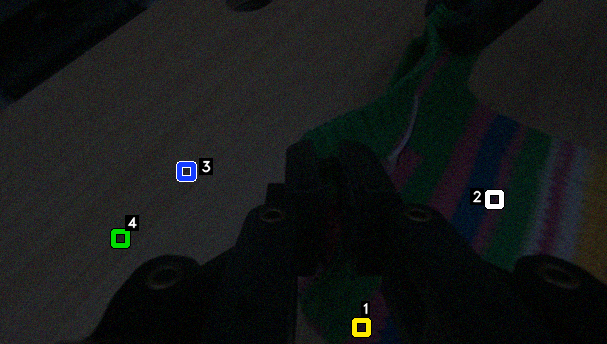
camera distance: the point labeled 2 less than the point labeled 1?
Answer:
no
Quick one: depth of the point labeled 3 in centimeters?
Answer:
20.0 centimetres
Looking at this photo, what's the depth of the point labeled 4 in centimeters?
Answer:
18.0 centimetres
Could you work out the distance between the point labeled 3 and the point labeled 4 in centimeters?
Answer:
5.4 centimetres
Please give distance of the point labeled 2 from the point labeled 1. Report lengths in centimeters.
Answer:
9.8 centimetres
